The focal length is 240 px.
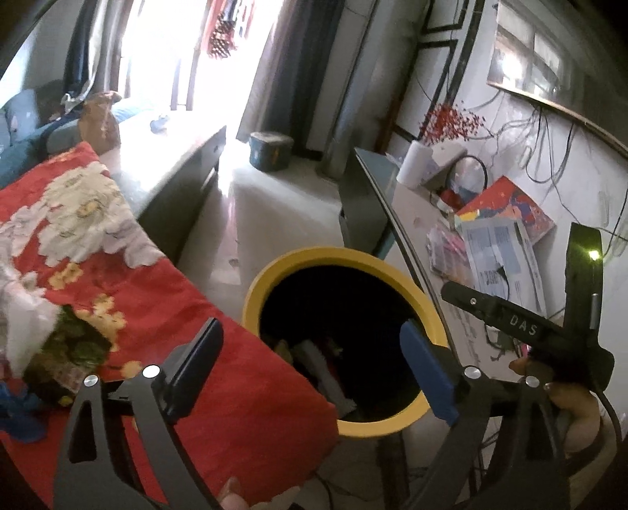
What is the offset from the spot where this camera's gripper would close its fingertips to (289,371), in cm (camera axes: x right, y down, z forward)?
(-1.6, 4.6, 2.7)

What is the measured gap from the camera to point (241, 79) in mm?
1986

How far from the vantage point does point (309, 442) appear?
0.124 metres

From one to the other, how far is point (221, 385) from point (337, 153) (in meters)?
1.772

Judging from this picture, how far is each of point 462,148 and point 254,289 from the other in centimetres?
107.2

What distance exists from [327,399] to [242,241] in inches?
33.55

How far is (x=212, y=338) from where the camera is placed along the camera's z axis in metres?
0.096

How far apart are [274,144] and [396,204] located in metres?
1.139

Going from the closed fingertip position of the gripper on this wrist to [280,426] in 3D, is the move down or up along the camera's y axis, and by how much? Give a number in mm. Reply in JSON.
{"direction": "down", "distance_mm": 72}

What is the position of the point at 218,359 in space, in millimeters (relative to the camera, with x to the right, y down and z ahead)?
(-66, 71, 149)

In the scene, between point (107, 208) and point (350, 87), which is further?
point (350, 87)

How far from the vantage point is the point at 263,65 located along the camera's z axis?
1360 millimetres

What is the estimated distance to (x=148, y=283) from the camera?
177 mm

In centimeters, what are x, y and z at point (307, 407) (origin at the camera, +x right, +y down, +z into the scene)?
(-0.4, 10.1, 14.0)

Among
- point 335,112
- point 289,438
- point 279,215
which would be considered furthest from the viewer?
point 335,112

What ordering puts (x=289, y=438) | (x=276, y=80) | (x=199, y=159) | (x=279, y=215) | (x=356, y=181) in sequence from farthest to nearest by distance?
1. (x=276, y=80)
2. (x=279, y=215)
3. (x=356, y=181)
4. (x=199, y=159)
5. (x=289, y=438)

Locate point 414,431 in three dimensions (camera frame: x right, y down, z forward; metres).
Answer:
(0.186, 0.318, 0.327)

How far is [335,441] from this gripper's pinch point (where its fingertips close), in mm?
101

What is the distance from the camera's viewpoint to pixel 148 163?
626 mm

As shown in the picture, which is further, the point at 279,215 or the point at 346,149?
the point at 346,149

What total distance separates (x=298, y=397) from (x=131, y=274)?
18.0 cm

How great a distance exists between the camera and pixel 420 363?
8.7 centimetres

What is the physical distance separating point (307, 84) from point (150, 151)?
1355mm

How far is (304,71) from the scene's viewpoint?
1415mm

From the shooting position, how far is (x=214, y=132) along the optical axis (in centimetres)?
98.5

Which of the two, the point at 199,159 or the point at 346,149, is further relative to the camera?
the point at 346,149

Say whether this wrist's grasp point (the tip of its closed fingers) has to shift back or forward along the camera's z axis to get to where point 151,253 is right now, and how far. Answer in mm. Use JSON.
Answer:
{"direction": "forward", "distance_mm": 66}
